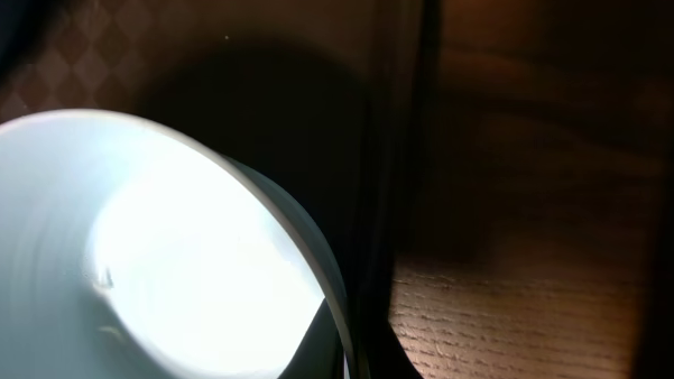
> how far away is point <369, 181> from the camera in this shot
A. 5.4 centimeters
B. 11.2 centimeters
B
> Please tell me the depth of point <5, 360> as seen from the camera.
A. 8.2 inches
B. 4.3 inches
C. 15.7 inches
B
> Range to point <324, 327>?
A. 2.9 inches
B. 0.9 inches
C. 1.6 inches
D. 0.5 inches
A
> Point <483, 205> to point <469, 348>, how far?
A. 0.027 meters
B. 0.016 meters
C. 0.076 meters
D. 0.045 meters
D
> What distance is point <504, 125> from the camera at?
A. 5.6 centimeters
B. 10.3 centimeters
B
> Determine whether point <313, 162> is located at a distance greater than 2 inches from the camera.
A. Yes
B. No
A
